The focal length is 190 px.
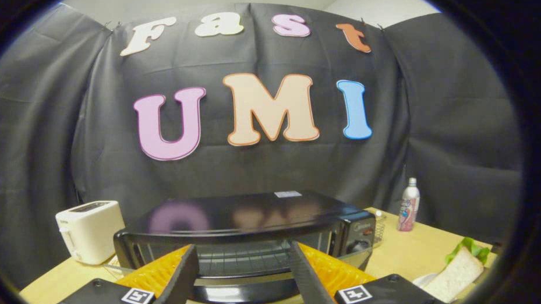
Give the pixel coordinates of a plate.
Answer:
(424, 278)

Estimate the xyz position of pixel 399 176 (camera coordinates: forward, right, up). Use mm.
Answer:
(857, 709, -125)

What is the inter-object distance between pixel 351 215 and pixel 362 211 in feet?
0.09

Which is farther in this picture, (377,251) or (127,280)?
(377,251)

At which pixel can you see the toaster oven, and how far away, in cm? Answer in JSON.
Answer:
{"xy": [244, 236], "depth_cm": 17.7}

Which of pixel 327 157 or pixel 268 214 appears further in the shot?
pixel 327 157

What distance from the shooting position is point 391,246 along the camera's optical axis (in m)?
0.39

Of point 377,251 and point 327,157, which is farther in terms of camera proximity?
point 327,157

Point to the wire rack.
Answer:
(244, 260)

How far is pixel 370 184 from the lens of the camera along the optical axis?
0.78 metres

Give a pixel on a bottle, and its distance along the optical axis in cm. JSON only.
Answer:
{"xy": [408, 204], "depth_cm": 46.5}

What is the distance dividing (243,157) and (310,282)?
59.6cm

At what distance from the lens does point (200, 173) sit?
0.63 meters

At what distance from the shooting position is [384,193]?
80.3 centimetres

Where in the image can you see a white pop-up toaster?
[89,230]

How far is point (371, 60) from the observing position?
33.15 inches

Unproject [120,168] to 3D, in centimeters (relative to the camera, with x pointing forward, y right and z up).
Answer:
(56.7, -57.4, -5.4)

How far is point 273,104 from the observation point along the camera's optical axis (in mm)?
693

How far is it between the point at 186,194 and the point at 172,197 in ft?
0.19

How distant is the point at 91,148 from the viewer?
0.54m

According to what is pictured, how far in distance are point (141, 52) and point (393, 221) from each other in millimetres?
1376

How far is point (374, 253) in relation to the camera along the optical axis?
1.228 ft

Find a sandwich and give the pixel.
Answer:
(456,274)
